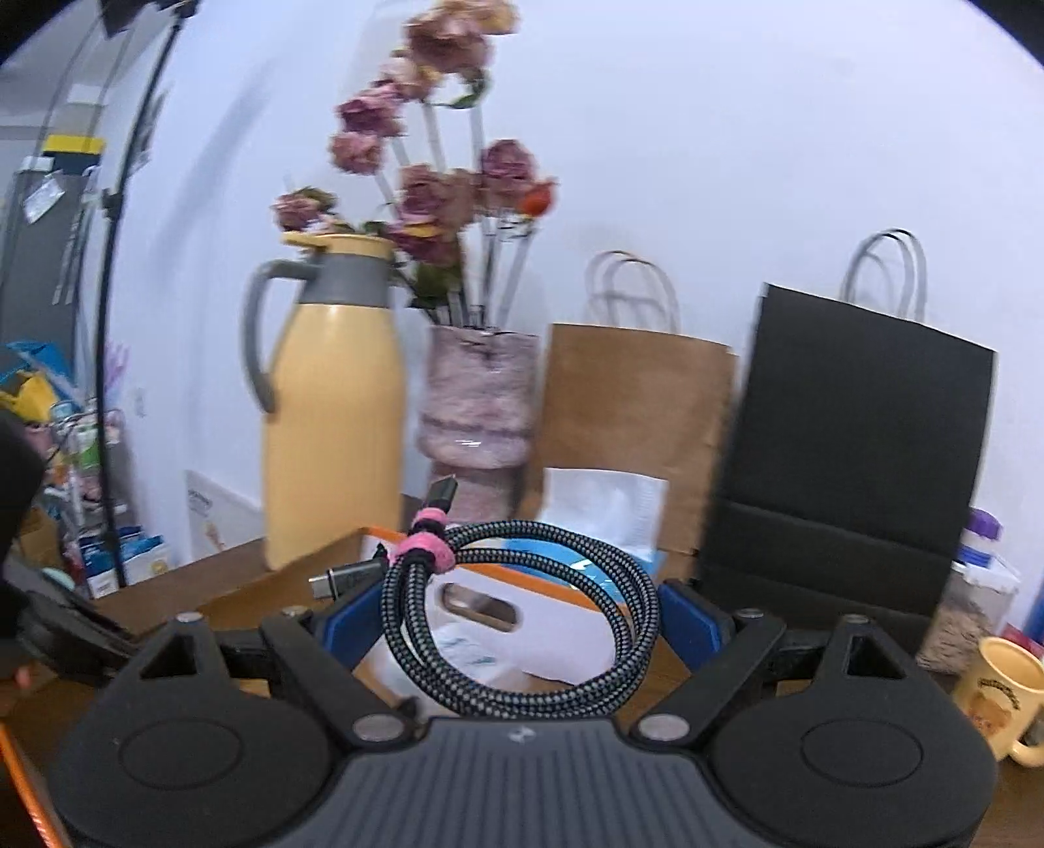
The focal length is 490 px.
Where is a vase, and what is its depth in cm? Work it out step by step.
Pixel: (476, 413)
Edges: (420, 420), (532, 433)
Apparent size = sqrt((532 - 420)^2 + (433 - 420)^2) = 113 px
Real size: about 12.7 cm
Depth = focal length * real size / apparent size = 490 * 12.7 / 113 = 55.1 cm
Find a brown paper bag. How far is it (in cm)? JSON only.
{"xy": [639, 402], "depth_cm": 49.2}
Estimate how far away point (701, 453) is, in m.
0.470
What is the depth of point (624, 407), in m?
0.500
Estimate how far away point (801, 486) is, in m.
0.385
